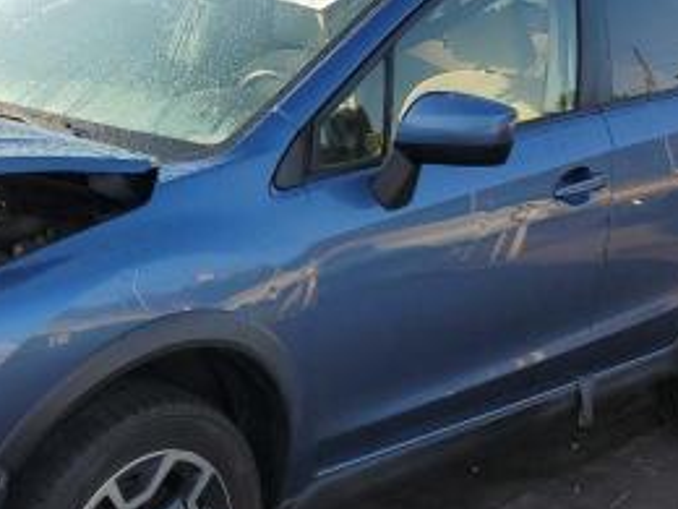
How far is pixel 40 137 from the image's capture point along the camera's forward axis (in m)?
3.10

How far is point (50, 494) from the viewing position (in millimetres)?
2695

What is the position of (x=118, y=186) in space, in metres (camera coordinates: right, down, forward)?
(-0.48, -0.15, 2.99)

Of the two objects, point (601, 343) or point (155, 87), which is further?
point (601, 343)

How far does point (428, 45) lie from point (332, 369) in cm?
93

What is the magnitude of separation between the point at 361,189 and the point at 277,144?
26 cm

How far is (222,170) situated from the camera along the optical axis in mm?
3177

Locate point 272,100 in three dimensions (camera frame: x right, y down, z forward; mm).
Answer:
(-163, -370, 3402)

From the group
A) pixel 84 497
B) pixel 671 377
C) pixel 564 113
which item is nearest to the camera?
pixel 84 497

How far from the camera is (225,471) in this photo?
3112 mm

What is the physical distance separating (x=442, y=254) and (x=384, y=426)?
466mm

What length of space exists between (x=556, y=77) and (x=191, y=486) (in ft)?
5.98

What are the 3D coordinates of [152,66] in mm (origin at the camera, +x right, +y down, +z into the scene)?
(-498, -500, 3720)

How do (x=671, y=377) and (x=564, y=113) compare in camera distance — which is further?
(x=671, y=377)

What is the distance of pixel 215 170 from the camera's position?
3.16 metres

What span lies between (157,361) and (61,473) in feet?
1.27

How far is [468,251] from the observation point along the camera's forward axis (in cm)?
372

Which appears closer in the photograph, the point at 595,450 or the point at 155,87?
the point at 155,87

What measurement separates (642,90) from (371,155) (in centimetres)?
137

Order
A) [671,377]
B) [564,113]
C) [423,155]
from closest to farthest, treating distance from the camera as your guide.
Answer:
[423,155] → [564,113] → [671,377]

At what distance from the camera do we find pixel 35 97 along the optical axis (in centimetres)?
375

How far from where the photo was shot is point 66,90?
3.75 m

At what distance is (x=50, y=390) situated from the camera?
2672mm
